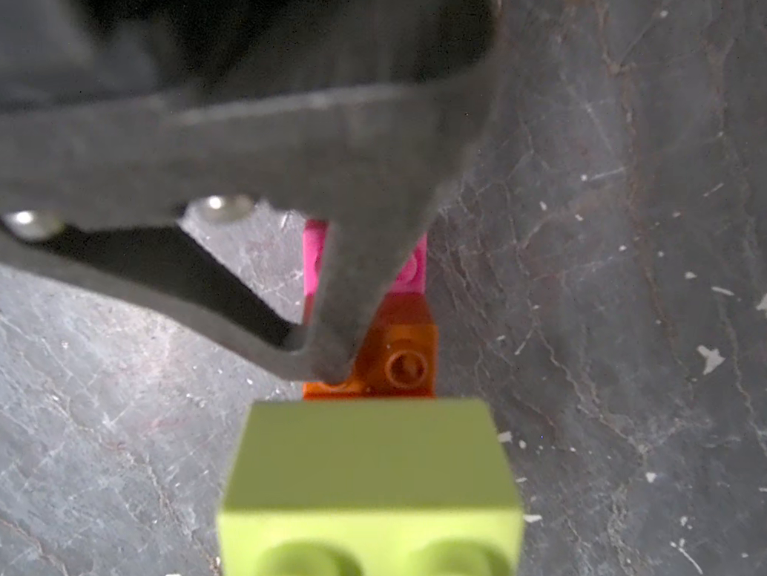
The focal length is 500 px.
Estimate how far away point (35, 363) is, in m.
0.152
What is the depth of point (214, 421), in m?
0.163
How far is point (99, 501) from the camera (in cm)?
17.1
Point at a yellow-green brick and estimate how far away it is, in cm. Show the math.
Location: (369, 514)
Endpoints: (223, 569), (515, 569)
Span in the image = 515 - 223 = 292 px
True span ≈ 3.7 cm
Depth = focal length × true span / span in the image = 500 × 3.7 / 292 = 6.3 cm
